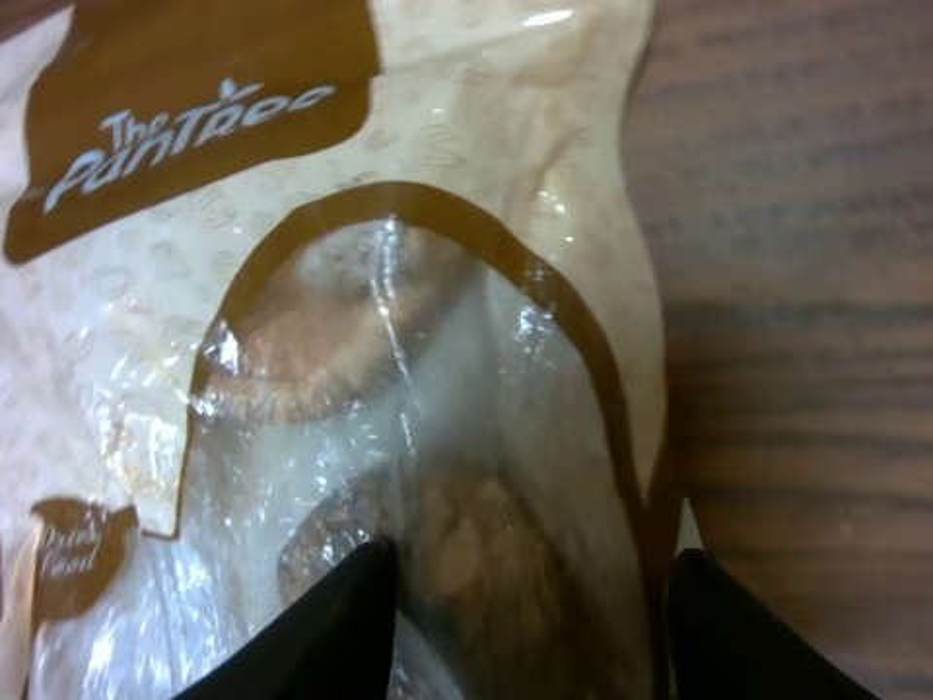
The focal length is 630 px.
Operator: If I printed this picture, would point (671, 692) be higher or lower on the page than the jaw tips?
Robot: lower
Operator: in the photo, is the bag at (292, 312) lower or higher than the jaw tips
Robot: higher
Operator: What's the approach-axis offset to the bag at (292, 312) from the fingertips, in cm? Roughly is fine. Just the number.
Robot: 3
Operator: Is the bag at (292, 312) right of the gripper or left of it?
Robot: left
